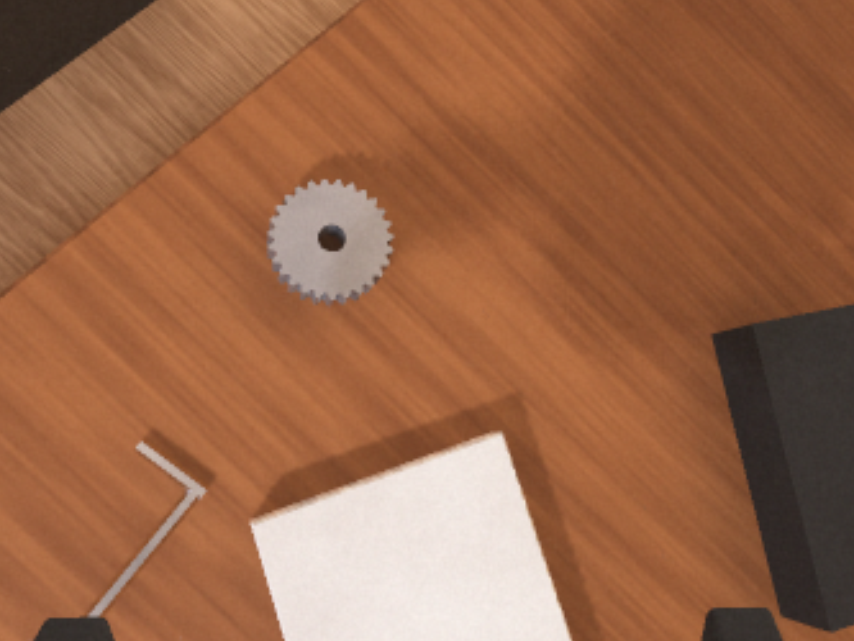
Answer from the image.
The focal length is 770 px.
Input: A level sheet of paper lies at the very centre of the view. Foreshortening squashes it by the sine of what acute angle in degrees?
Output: Roughly 75°
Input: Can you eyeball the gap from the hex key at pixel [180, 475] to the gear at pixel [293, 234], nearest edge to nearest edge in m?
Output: Roughly 0.06 meters
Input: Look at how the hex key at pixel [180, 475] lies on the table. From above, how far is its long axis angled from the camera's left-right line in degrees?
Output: Roughly 53°
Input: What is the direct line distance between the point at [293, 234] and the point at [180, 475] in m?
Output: Roughly 0.07 meters
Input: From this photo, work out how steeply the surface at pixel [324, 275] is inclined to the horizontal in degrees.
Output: Roughly 1°
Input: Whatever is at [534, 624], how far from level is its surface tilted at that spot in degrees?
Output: Roughly 0°
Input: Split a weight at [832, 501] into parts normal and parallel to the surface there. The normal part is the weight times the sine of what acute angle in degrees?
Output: Roughly 90°
